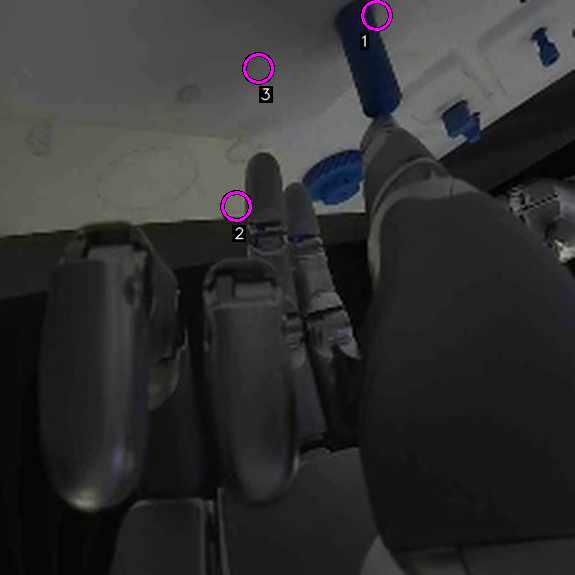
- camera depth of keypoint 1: 0.12 m
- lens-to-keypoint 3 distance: 0.13 m
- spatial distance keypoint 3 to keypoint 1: 0.05 m
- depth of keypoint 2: 0.27 m
